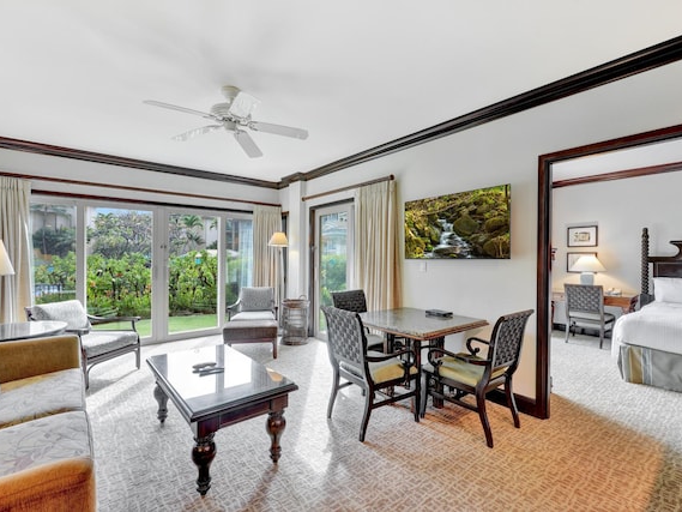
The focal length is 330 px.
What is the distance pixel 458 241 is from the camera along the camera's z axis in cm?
335

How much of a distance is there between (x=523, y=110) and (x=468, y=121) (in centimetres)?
49

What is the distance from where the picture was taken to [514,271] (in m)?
2.98

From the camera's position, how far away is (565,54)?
7.35ft

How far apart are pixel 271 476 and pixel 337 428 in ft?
2.28

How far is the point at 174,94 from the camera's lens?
2.76 m

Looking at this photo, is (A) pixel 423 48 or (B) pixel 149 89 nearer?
(A) pixel 423 48

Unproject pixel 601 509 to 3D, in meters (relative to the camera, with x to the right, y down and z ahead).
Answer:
(1.39, 1.35, 1.79)

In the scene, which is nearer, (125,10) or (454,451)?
(125,10)

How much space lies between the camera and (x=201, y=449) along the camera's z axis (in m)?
1.84

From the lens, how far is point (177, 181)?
202 inches

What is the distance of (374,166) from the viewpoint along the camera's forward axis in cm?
437

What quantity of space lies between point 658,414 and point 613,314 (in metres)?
2.89

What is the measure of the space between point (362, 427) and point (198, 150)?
377 cm

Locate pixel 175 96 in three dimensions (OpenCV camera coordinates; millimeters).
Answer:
(-1394, -1343, 2801)

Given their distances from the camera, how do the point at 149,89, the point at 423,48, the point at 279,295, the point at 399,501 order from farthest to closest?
the point at 279,295
the point at 149,89
the point at 423,48
the point at 399,501

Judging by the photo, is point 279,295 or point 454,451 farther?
point 279,295

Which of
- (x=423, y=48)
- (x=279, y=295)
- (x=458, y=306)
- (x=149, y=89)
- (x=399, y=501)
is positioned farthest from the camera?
(x=279, y=295)

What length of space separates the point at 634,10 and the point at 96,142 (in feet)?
16.4

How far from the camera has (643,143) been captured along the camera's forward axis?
2327 millimetres

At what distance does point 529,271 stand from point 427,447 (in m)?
1.67

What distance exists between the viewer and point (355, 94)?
281 cm

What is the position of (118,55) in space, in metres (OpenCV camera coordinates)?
(-1.51, -1.36, 2.25)
